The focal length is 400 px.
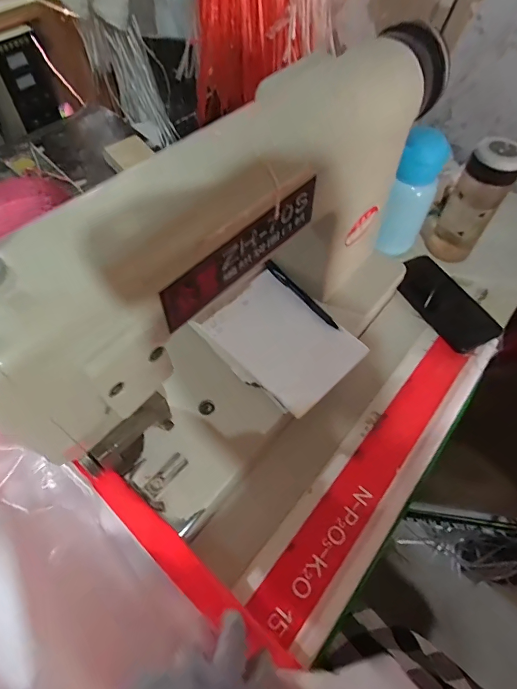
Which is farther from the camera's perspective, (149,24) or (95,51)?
(95,51)

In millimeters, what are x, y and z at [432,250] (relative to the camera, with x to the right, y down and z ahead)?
(277, -149, 636)

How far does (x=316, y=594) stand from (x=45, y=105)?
1552mm

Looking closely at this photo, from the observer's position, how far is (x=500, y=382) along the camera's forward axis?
86.5 cm

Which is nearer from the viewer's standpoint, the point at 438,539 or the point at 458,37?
the point at 458,37

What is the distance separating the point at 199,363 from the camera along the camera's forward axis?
0.478 meters

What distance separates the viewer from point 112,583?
0.335 meters

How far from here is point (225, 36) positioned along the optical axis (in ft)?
2.611

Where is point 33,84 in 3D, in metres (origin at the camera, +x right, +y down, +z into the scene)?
(-0.702, -0.812, 1.251)

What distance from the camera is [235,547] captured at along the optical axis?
0.394 meters

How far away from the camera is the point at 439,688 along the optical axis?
42.4cm

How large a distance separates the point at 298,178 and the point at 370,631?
503 millimetres

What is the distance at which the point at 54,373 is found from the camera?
0.214 metres

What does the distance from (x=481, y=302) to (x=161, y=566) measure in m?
0.547

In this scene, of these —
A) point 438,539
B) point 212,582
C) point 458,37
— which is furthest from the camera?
point 438,539

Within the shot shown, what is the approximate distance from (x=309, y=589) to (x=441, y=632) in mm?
789

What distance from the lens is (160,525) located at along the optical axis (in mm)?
364

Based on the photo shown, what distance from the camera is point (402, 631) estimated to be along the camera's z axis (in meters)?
0.486

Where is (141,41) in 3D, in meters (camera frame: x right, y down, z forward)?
(-0.328, -0.846, 1.117)

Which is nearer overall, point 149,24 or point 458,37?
point 458,37

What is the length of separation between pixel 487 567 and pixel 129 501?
879mm

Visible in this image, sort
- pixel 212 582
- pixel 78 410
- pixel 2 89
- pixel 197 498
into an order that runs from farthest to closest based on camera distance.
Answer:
pixel 2 89
pixel 197 498
pixel 212 582
pixel 78 410

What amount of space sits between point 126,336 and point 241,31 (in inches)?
32.50
